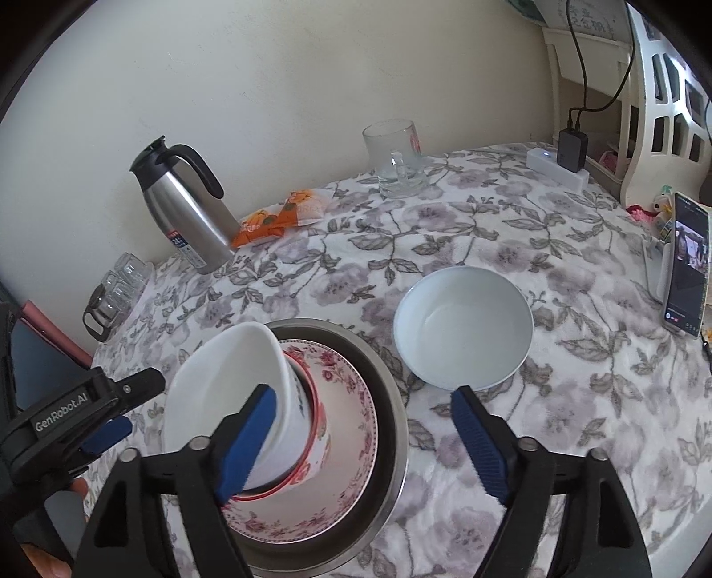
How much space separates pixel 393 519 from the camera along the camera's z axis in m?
0.176

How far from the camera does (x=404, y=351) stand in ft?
0.691

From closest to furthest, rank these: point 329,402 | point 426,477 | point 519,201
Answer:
point 426,477
point 329,402
point 519,201

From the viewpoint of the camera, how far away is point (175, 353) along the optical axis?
0.368 m

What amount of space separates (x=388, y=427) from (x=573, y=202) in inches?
16.15

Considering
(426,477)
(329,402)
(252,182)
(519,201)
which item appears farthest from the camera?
(252,182)

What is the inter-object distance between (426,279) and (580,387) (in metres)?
0.177

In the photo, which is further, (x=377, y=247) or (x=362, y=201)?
(x=362, y=201)

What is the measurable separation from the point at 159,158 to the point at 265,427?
0.464 metres

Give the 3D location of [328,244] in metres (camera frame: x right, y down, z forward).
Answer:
(-0.047, -0.098, 0.377)

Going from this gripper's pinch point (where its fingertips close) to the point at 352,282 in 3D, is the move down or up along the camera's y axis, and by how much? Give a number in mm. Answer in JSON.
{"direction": "up", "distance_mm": 74}

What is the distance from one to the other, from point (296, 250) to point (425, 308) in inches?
9.13

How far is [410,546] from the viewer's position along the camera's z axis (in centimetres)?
15.8

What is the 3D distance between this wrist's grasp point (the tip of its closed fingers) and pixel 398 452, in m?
0.064

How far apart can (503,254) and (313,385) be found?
249 millimetres

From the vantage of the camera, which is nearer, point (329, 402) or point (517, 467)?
point (517, 467)

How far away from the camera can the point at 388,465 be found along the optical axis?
15.7cm

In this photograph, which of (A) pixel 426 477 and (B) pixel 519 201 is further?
(B) pixel 519 201

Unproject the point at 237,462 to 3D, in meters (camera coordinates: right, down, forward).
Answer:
(-0.039, 0.047, 0.071)

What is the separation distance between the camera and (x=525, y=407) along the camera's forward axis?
0.637ft

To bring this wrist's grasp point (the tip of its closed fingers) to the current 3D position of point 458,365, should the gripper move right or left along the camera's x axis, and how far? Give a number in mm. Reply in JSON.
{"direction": "right", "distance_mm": 82}

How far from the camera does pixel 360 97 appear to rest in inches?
15.48

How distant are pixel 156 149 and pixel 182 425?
16.95 inches

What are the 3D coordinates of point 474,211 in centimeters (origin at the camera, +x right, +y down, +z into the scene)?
(15.6, -14.0, 33.4)

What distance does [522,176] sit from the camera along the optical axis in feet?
1.169

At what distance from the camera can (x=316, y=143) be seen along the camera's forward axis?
1.514 ft

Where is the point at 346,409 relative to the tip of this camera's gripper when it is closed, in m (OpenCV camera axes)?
(-0.013, 0.041, 0.083)
